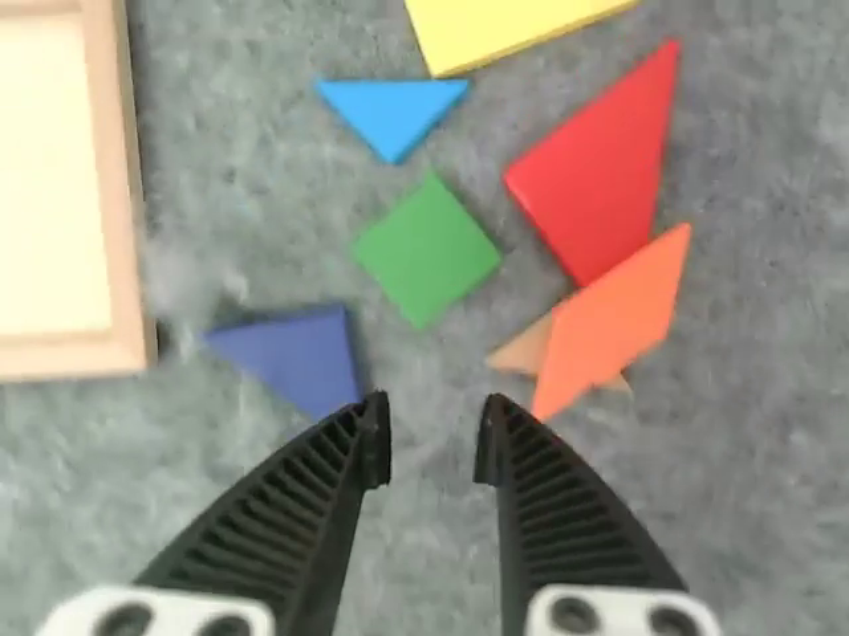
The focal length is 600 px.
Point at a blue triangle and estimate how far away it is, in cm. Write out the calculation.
Pixel: (393, 109)
Edges: (391, 81), (391, 162)
Apparent size = 162 - 81 = 81 px
Real size ≈ 2.4 cm
Depth = focal length · real size / apparent size = 600 · 2.4 / 81 = 17.8 cm
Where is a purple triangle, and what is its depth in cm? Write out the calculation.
Pixel: (299, 351)
Edges: (280, 312), (291, 402)
Apparent size = √((291 - 280)² + (402 - 312)²) = 91 px
Real size ≈ 3.0 cm
Depth = focal length · real size / apparent size = 600 · 3.0 / 91 = 19.8 cm
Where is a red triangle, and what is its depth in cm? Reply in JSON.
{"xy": [597, 167], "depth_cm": 19.0}
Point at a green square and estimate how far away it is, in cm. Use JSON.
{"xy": [425, 248], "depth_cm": 18.9}
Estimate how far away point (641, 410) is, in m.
0.201
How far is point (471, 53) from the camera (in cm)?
18.6
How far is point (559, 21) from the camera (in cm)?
18.5
